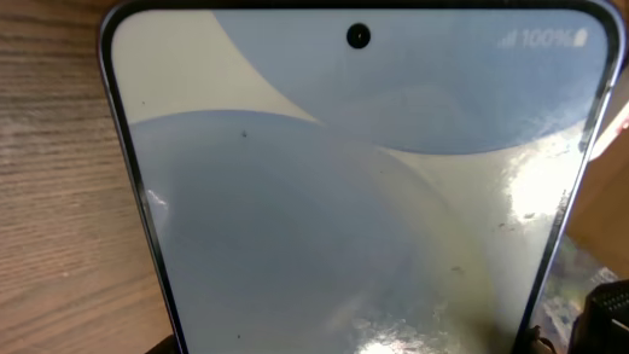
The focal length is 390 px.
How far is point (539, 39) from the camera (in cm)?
5.7
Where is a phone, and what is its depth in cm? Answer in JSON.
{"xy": [357, 134], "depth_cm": 6.4}
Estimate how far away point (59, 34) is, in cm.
11.8
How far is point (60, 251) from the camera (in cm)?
17.0
